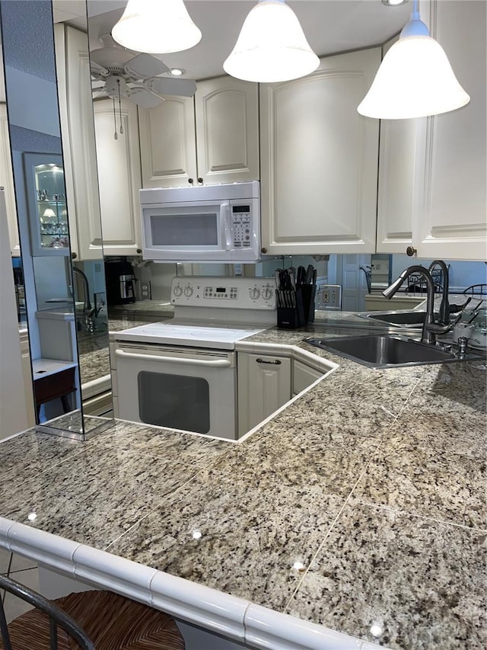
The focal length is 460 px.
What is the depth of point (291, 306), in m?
2.715
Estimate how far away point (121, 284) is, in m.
3.547
